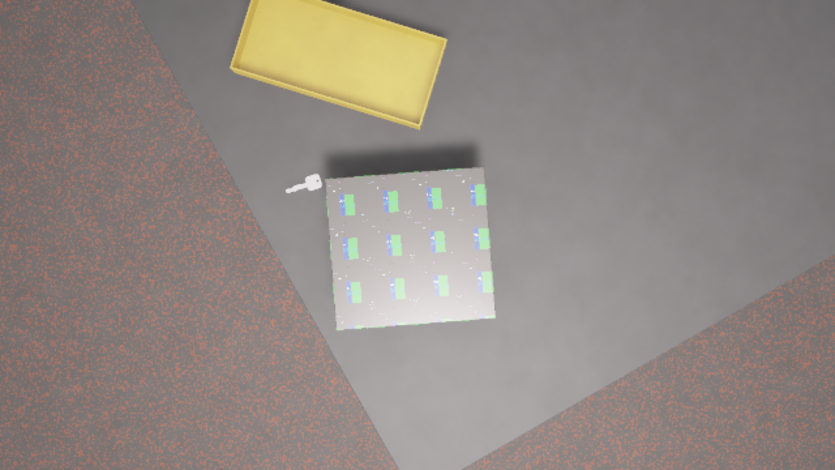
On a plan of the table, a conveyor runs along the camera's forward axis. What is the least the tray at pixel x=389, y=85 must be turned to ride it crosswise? approx. 17 deg
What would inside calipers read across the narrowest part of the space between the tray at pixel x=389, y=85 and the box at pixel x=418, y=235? approx. 0.069 meters
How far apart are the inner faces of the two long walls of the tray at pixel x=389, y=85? approx. 0.123 meters
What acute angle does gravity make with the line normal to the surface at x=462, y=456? approx. 0 deg
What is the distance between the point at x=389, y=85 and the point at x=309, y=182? approx. 0.179 meters
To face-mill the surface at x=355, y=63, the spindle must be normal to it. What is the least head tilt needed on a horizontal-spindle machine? approx. 90 deg
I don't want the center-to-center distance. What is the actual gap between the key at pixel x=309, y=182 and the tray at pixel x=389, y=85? approx. 0.104 meters
